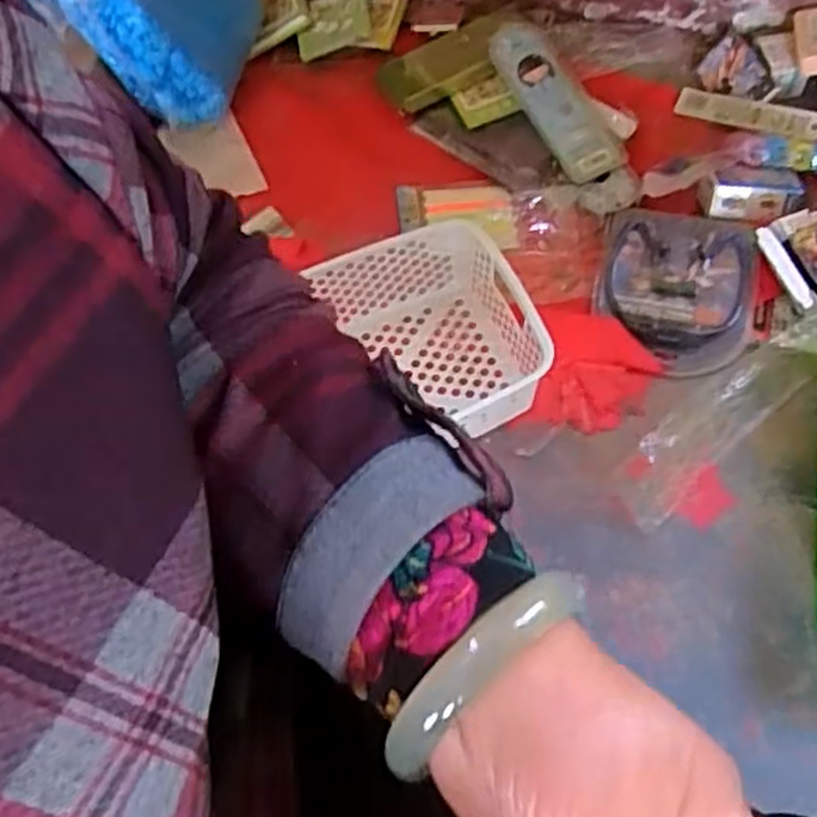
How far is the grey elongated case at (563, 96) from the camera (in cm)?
97.5
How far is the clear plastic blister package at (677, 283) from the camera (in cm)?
88.5
